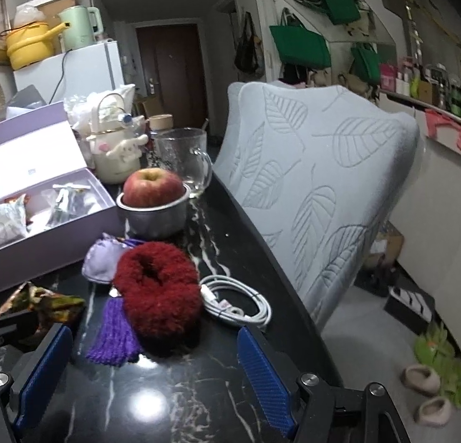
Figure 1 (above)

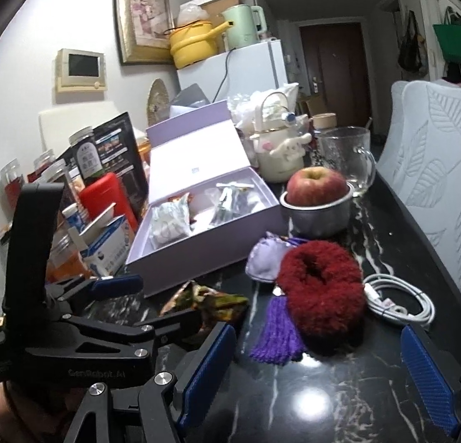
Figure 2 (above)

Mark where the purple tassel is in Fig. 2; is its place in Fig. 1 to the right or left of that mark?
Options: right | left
left
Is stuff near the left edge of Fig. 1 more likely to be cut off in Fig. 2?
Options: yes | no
no
